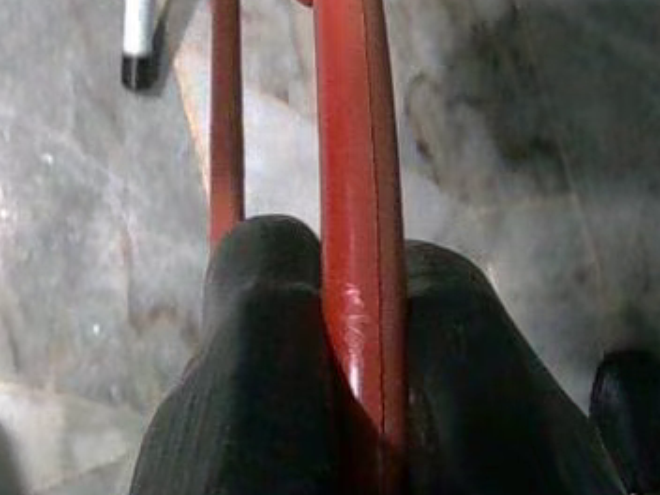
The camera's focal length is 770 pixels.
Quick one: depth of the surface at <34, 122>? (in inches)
25.2 in
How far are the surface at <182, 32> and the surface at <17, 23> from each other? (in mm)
144 mm
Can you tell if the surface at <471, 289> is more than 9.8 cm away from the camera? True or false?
False
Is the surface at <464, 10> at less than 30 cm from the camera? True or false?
False
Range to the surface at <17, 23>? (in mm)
641 mm
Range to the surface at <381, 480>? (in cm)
6.3 cm
